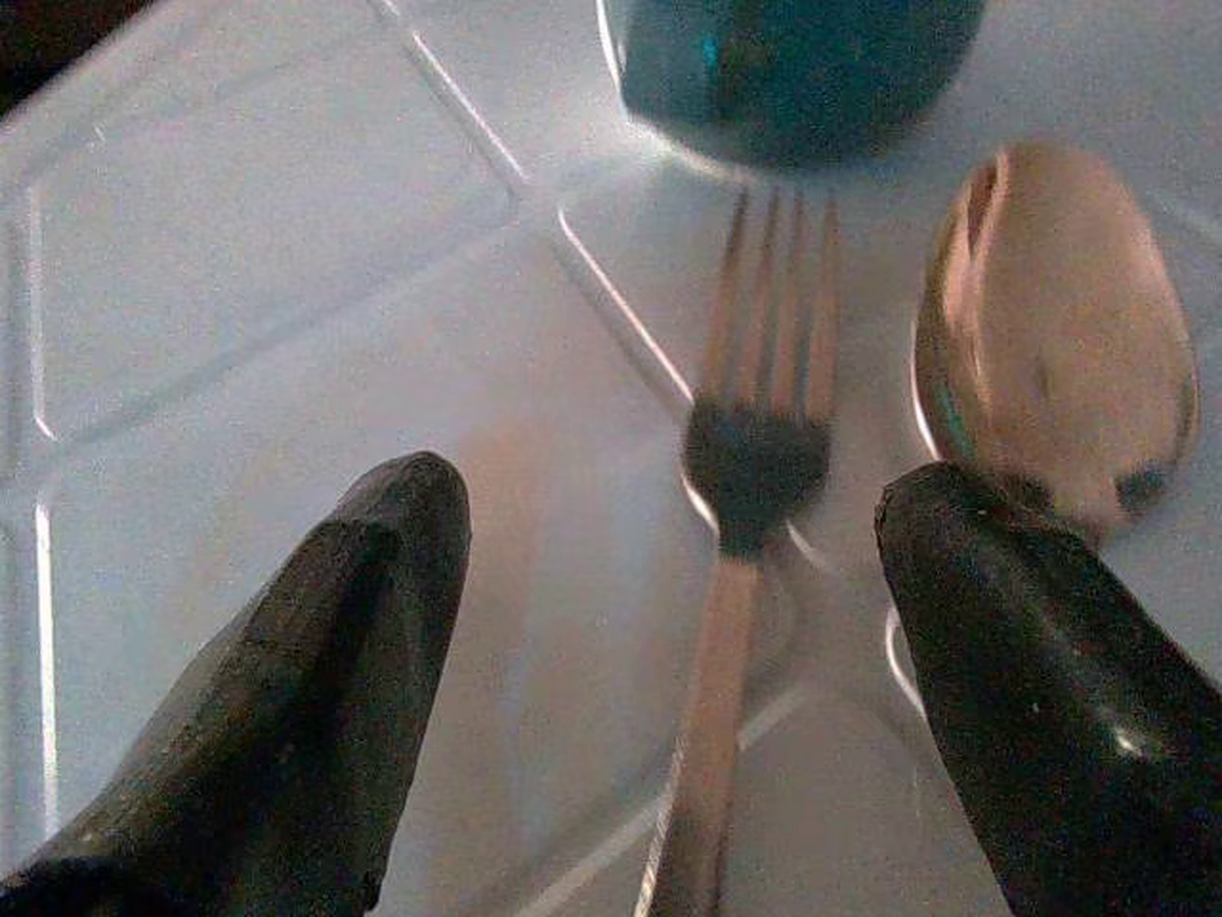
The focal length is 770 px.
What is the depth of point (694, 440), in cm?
11.8
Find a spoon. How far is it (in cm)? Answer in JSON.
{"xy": [1054, 337], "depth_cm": 10.6}
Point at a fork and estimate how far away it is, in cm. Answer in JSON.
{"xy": [734, 556], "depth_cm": 10.6}
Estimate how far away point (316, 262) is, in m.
0.153
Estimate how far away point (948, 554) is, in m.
0.082
